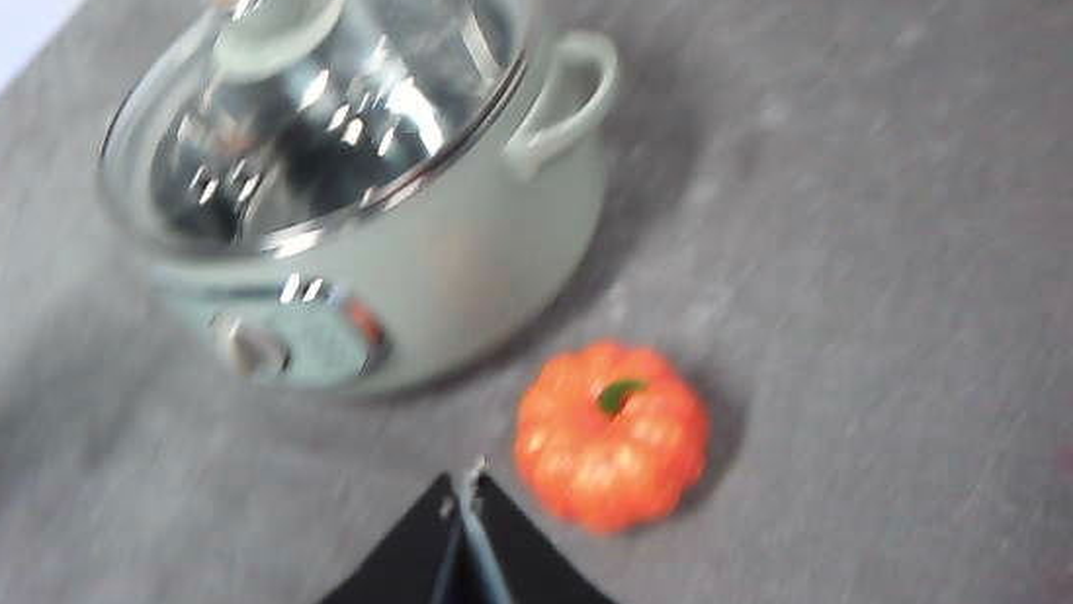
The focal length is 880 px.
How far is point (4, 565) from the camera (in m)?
0.507
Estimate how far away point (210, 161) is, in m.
0.514
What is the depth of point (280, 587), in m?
0.434
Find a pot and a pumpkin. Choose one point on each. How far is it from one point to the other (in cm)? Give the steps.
Pot: pixel (411, 280), depth ~ 38.8 cm
Pumpkin: pixel (612, 434), depth ~ 35.7 cm
Offset in the image plane ~ 10.5 cm
Depth offset = 38.8 - 35.7 = 3.1 cm
Distance = sqrt(offset in the image plane**2 + depth offset**2) = sqrt(10.5**2 + 3.1**2) = 10.9 cm
